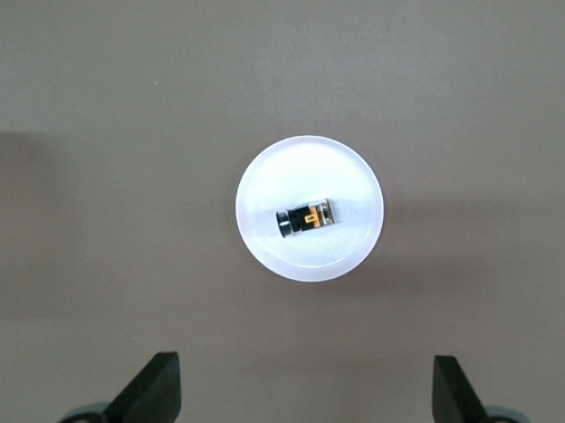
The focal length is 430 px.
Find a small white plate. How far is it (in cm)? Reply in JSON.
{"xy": [309, 263], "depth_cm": 56.7}
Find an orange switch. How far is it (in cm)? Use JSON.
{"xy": [305, 219], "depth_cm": 52.0}
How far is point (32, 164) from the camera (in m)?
0.565
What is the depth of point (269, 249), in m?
0.566
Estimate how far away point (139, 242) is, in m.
0.577
